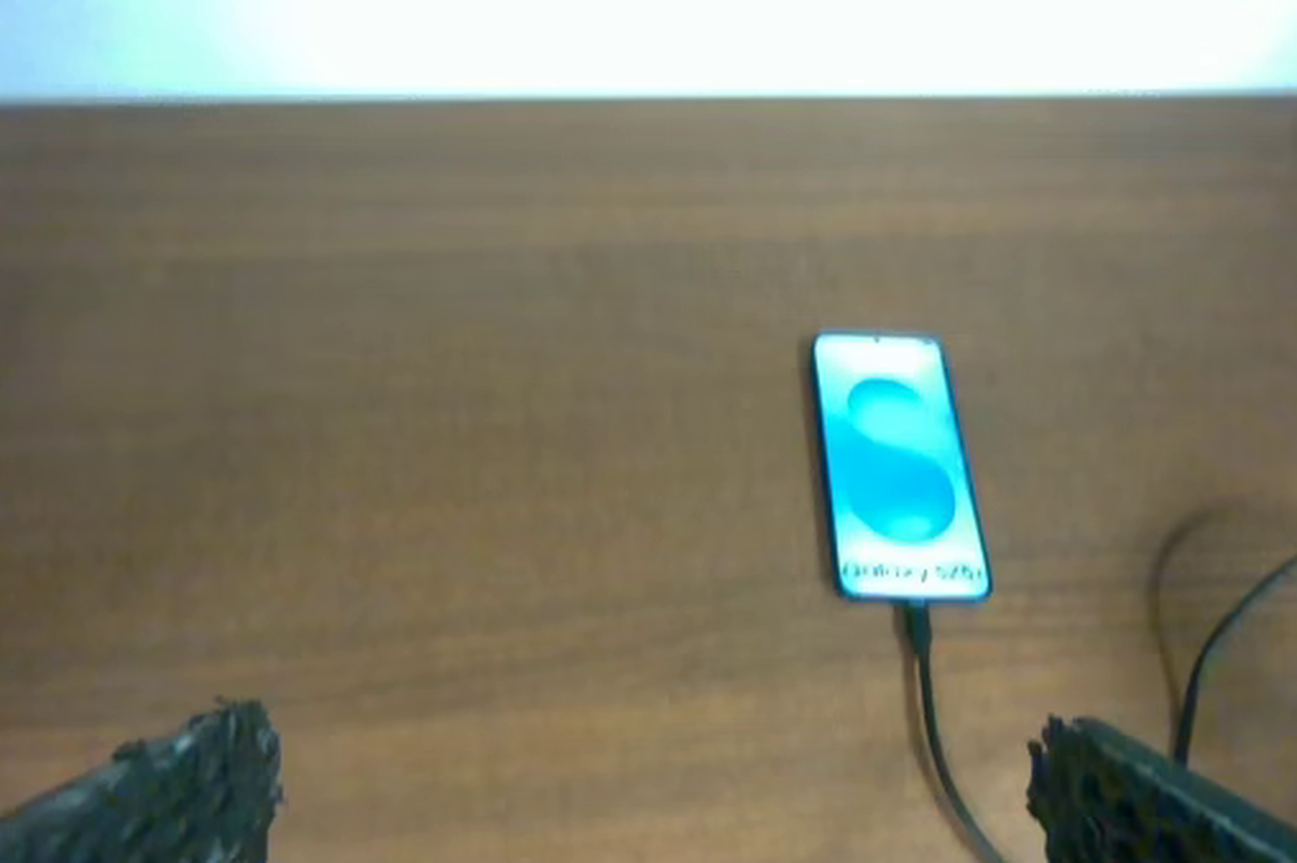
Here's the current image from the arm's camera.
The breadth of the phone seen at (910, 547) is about 0.077 m.
